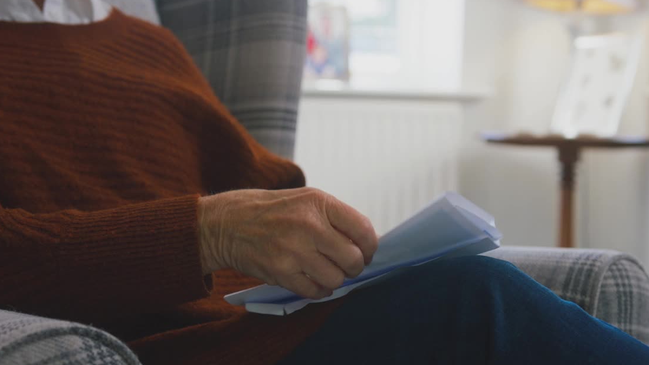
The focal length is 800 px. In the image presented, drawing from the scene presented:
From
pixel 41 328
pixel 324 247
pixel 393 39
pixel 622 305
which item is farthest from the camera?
pixel 393 39

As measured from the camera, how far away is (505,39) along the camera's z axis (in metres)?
2.46

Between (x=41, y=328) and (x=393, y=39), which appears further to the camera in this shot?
(x=393, y=39)

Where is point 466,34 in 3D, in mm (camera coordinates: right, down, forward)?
(432, -451, 2428)

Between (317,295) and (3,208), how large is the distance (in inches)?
13.5

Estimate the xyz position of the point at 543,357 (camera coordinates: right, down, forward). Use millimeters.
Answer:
(166, 132, 603)

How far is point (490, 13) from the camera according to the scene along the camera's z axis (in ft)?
8.02

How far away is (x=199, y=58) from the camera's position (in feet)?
4.34

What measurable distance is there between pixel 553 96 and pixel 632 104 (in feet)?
0.82

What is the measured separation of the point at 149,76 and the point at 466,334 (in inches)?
23.5

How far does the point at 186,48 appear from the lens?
133 cm

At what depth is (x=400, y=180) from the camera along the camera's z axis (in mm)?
2372

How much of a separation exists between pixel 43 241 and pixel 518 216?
2.02 meters

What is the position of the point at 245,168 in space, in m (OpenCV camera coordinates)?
(-0.10, -0.02, 1.06)

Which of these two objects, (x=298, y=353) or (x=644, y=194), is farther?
(x=644, y=194)

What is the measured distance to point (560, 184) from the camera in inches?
85.7

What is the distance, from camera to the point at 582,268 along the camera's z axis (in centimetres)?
87

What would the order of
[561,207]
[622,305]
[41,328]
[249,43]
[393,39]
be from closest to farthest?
[41,328] → [622,305] → [249,43] → [561,207] → [393,39]

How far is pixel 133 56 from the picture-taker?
42.0 inches

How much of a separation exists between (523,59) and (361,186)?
644mm

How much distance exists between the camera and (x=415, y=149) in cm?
237

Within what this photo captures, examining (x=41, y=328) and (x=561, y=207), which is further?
(x=561, y=207)

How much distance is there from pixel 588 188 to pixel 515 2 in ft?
2.03
